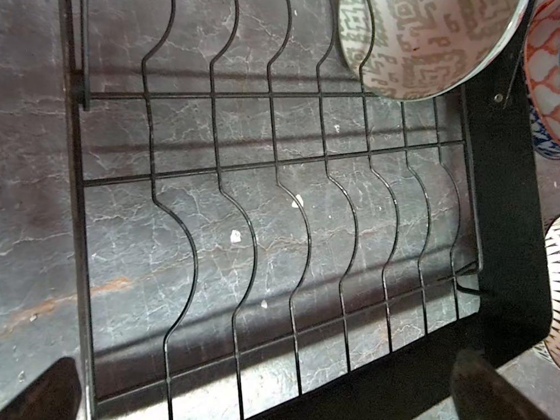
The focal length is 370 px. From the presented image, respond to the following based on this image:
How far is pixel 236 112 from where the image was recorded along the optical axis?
223 millimetres

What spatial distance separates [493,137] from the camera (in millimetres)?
284

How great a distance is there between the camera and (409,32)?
24.8cm

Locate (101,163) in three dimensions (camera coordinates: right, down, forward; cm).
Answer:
(-9.2, -2.3, 18.9)

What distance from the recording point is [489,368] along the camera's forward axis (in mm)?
93

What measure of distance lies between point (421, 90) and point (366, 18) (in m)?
0.06

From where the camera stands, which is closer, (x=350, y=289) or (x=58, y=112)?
(x=58, y=112)

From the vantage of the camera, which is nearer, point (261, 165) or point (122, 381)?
point (122, 381)

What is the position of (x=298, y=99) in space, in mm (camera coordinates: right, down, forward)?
(12, -70, 245)

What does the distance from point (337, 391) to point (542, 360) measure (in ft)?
0.86

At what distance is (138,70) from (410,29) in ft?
0.59

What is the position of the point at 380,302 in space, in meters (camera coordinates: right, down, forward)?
(0.071, 0.060, 0.283)

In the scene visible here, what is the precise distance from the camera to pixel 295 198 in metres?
0.24

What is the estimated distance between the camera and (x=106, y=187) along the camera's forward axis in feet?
0.62

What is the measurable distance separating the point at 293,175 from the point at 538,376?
1.068 feet

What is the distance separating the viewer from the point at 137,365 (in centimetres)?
20.3

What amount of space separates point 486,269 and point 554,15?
0.585ft

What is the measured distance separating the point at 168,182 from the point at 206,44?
79 mm

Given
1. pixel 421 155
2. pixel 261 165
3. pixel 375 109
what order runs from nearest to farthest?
pixel 261 165
pixel 375 109
pixel 421 155

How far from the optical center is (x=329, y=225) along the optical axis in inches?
10.26

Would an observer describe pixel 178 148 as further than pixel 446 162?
No

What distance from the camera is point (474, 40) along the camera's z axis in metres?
0.22

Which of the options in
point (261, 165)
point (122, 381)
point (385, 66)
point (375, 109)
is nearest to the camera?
point (122, 381)
